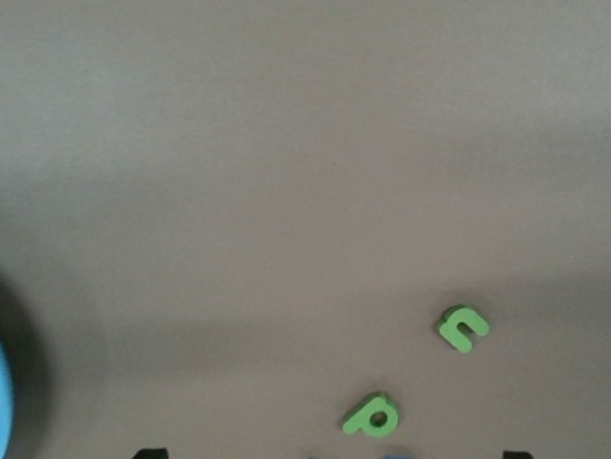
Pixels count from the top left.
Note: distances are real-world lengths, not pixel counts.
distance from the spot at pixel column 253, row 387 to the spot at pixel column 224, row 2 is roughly 21.9 centimeters
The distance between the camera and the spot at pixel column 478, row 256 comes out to 32.1 centimeters.
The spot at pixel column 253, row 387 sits 34.5 centimeters from the camera.
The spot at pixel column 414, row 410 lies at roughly 34.1 centimeters from the camera.
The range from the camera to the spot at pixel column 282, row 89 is 31.4 centimeters.
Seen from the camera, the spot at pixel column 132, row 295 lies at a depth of 34.0 centimeters.
